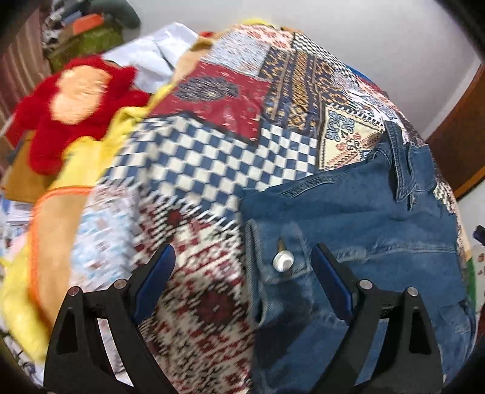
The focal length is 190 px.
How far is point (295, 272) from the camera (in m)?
0.153
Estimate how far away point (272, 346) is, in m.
0.129
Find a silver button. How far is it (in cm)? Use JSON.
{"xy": [283, 261], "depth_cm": 14.7}
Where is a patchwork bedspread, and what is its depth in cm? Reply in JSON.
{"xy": [194, 158], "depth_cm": 19.0}
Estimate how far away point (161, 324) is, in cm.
13.1
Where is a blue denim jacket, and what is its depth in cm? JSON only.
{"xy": [358, 218], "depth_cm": 17.6}
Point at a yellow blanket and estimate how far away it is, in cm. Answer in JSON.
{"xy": [88, 158], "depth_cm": 15.3}
